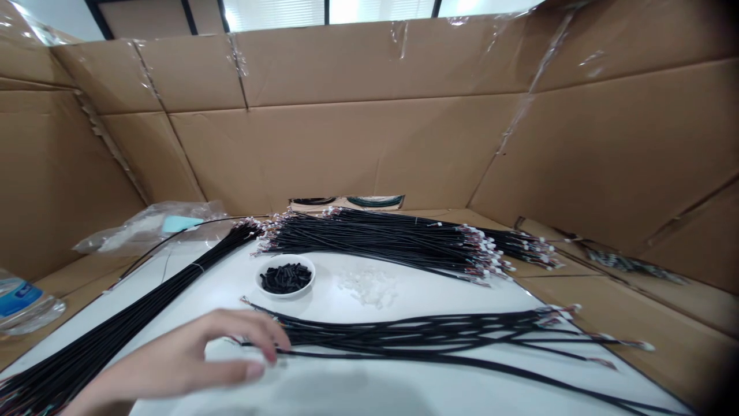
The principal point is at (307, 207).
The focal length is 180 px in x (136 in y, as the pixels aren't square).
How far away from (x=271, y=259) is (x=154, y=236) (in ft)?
1.250

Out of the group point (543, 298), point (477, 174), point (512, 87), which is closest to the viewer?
point (543, 298)

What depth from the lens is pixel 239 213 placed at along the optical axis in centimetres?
67.5

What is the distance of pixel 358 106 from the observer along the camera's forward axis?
48.5 centimetres

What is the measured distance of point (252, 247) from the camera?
49.3 cm

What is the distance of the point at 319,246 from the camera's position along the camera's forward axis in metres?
0.471

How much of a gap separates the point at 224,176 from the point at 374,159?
479 millimetres

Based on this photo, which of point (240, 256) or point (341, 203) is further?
point (341, 203)

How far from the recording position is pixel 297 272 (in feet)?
1.241

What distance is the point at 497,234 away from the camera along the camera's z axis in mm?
448

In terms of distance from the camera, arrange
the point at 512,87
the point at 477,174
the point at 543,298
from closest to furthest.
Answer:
the point at 543,298 → the point at 512,87 → the point at 477,174

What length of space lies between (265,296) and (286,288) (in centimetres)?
4.4

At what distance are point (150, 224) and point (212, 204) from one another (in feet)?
0.725

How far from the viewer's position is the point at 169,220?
1.751 ft

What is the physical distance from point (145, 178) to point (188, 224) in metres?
0.270

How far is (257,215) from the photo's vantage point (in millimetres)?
674

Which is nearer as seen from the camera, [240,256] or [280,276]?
[280,276]

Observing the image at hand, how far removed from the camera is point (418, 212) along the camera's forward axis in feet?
2.174

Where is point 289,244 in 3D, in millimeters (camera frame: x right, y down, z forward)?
(-48, 130, 482)

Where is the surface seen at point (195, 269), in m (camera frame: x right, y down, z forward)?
(-0.240, 0.175, 0.389)

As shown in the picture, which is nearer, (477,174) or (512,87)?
(512,87)

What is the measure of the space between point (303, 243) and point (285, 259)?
8.0 centimetres

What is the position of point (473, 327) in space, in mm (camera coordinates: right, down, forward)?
(255, 245, 281)
